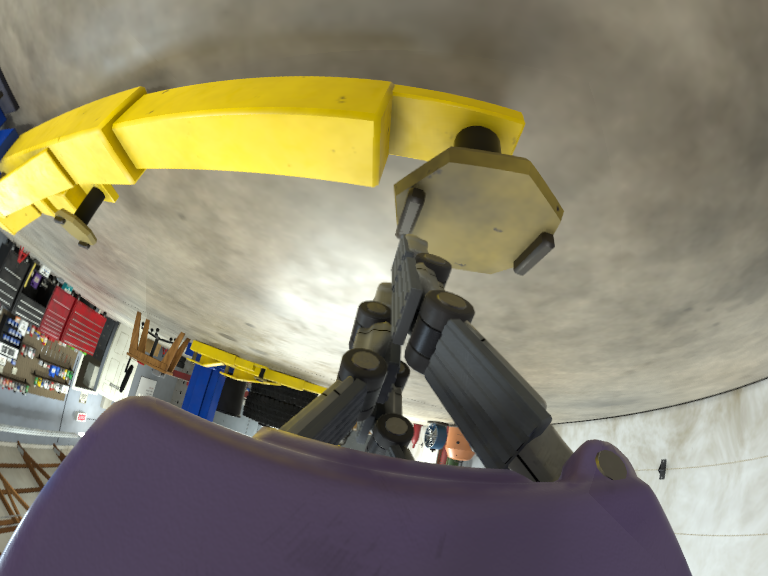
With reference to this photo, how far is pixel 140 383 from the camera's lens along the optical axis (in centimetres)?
711.9

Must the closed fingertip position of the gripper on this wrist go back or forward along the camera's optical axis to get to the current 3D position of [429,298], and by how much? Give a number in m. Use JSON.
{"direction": "back", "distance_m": 0.066}

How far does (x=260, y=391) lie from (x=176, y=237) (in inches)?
104.72

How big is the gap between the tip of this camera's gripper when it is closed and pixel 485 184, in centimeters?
10.7

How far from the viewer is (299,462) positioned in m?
0.03

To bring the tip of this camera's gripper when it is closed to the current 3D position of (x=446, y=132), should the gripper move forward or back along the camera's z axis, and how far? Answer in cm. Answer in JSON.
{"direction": "forward", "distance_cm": 12.4}

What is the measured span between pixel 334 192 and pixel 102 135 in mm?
380

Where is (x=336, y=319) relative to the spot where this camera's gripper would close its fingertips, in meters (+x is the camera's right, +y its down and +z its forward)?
(-0.172, 0.099, 0.921)

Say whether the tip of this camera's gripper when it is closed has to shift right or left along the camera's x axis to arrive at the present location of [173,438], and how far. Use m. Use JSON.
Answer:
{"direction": "left", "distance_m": 0.025}

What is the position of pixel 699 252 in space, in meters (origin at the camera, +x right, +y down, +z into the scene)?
(0.602, -0.068, 0.349)

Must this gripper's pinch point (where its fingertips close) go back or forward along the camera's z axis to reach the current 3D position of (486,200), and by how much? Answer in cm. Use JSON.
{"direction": "forward", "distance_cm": 4.6}

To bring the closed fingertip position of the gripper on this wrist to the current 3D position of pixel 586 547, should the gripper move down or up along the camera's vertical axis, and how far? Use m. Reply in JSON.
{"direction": "down", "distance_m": 0.018}

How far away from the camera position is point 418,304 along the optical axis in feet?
0.32

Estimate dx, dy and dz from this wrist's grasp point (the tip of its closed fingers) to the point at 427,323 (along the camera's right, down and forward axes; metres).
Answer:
(0.009, -0.003, -0.065)

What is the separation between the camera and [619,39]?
163 millimetres

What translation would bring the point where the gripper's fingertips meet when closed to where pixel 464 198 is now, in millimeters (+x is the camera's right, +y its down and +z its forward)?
(52, -74, 50)

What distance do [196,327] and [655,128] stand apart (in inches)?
105.69

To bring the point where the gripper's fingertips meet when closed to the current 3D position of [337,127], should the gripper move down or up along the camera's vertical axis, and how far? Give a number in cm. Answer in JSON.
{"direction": "up", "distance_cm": 15.0}

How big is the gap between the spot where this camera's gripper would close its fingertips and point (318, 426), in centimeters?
8.5

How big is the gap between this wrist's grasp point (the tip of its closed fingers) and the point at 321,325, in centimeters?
106.7
